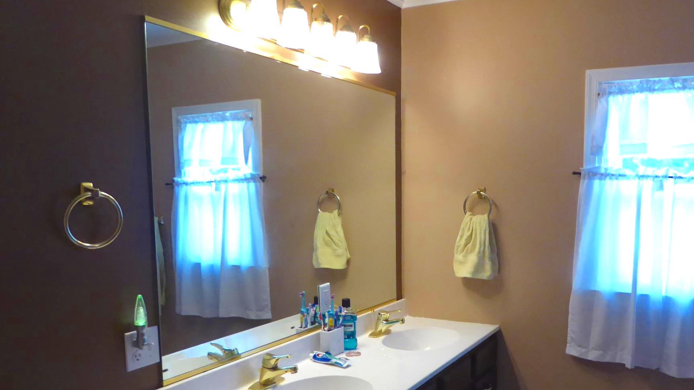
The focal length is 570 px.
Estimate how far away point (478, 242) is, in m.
2.848
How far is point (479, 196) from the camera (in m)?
2.853
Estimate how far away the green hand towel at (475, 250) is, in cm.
288.8
